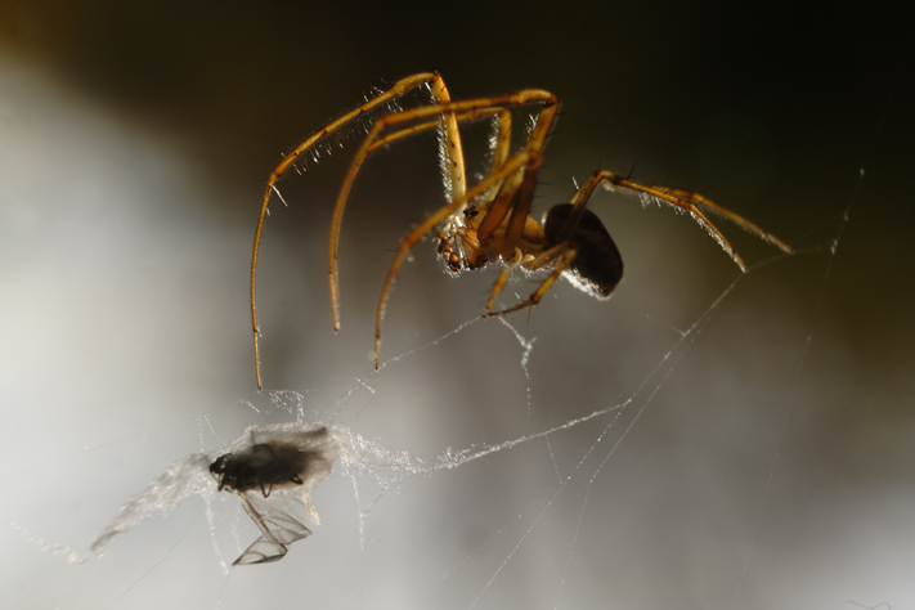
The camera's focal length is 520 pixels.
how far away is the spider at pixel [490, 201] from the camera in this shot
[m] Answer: 0.02 m
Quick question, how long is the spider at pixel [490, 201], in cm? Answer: 2 cm
